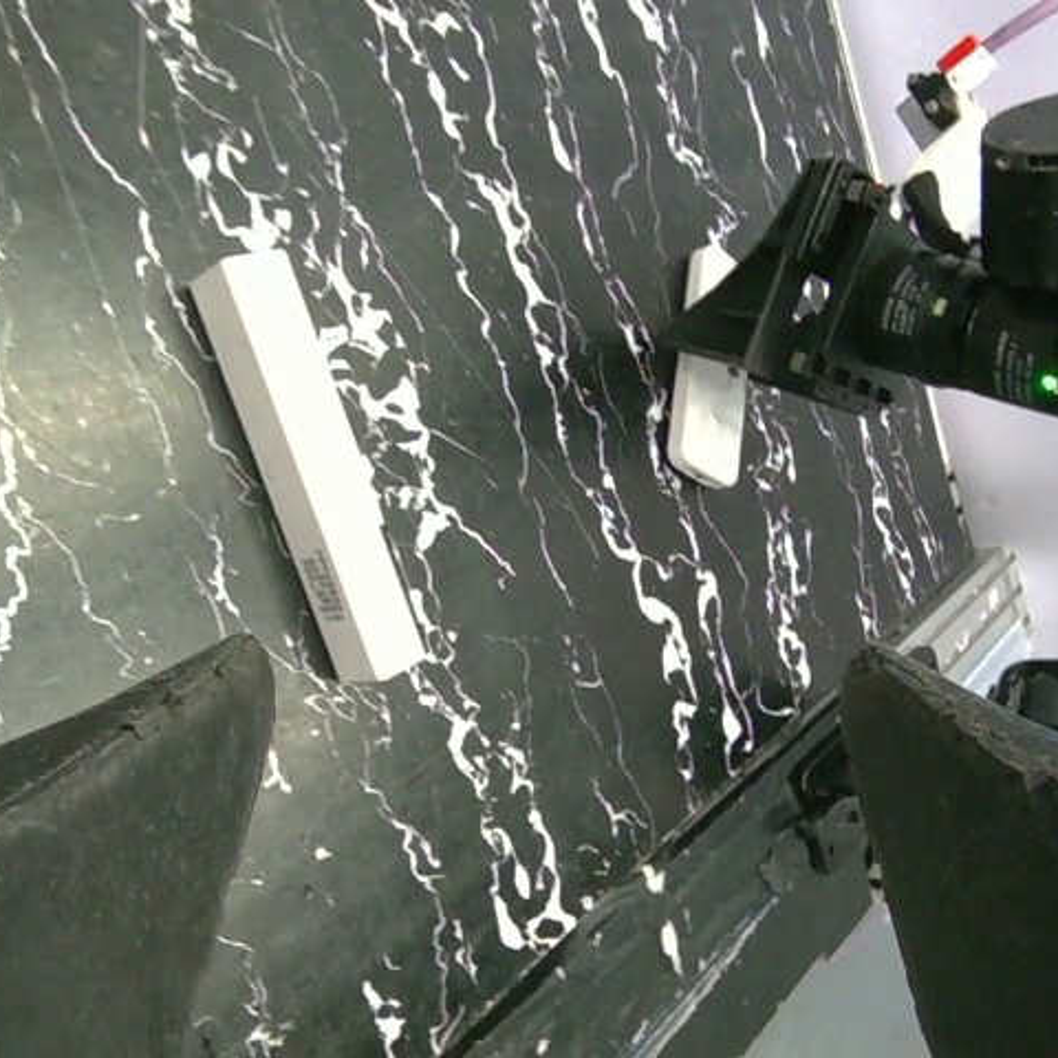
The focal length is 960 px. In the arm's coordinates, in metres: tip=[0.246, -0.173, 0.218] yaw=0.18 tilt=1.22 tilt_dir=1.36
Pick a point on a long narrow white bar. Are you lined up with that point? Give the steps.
Long narrow white bar: at (252, 307)
Spot straight below the gripper: (77, 674)
Offset right in the image ≈ 0.034 m
Offset up in the image ≈ 0.120 m
Image right, in the arm's axes = (cos(yaw), sin(yaw)) = (cos(0.18), sin(0.18)) = (0.984, 0.179)
Image up, in the arm's axes = (-sin(yaw), cos(yaw)) = (-0.179, 0.984)
Move = offset right × image right + offset up × image up = 0.034 × (0.984, 0.179) + 0.120 × (-0.179, 0.984) = (0.012, 0.124) m
Goal = tip + move = (0.246, -0.173) + (0.012, 0.124) = (0.258, -0.049) m
Distance to move = √(0.012² + 0.124²) = 0.125 m
Lined up (within 0.02 m)? 0.125 ≥ 0.02, so no
